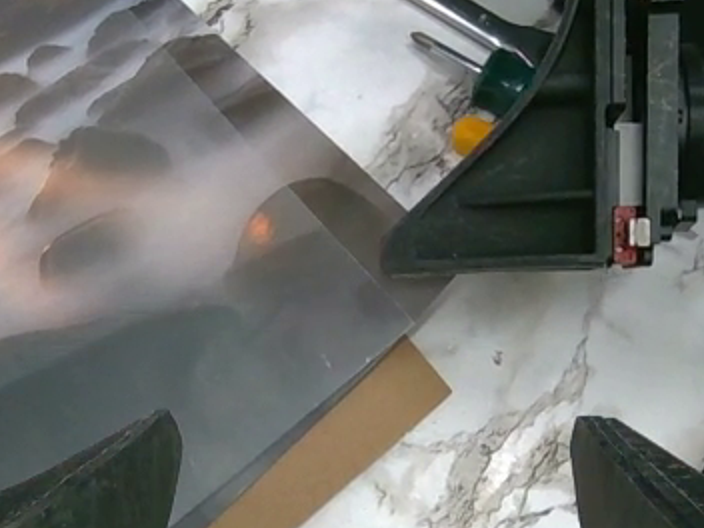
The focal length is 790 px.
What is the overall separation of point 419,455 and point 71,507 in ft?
0.741

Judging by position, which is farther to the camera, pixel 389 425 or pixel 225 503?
pixel 389 425

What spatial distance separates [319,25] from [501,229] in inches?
6.43

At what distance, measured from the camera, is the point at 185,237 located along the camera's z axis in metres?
0.325

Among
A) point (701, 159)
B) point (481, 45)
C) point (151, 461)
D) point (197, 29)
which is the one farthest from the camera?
point (481, 45)

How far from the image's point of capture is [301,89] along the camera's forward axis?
370 mm

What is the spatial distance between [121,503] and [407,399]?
0.688 feet

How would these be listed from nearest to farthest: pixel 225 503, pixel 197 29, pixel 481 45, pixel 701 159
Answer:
pixel 701 159 → pixel 225 503 → pixel 197 29 → pixel 481 45

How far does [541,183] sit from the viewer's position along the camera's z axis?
10.76 inches

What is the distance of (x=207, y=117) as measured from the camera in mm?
350

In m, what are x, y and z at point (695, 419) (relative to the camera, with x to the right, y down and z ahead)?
(0.163, 0.073, 0.355)

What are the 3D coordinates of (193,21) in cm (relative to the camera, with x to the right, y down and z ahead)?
(-7.0, -10.8, 36.8)

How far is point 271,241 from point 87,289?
0.075 m

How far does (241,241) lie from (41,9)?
130 millimetres

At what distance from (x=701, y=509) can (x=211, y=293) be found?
249 millimetres

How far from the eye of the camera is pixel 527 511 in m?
0.316

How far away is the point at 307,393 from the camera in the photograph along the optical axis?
31.2 cm

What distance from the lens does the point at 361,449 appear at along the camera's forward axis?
1.009 ft

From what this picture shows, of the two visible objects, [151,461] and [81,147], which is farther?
[81,147]

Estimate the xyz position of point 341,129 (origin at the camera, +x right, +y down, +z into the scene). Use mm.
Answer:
(-4, -61, 367)

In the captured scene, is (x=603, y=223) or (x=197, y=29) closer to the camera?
(x=603, y=223)

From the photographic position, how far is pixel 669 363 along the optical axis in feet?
1.191

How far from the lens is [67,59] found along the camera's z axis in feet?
1.128
